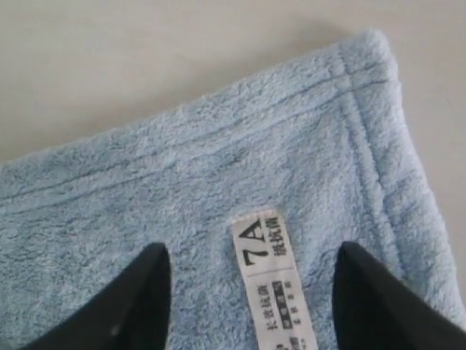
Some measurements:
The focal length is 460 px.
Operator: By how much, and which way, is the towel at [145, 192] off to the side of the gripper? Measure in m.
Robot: left 0.040 m
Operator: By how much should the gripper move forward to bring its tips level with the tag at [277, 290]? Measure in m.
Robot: 0.030 m
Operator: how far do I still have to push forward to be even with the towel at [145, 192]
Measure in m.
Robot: 0.058 m
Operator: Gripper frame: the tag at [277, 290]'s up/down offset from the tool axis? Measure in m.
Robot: down 0.027 m
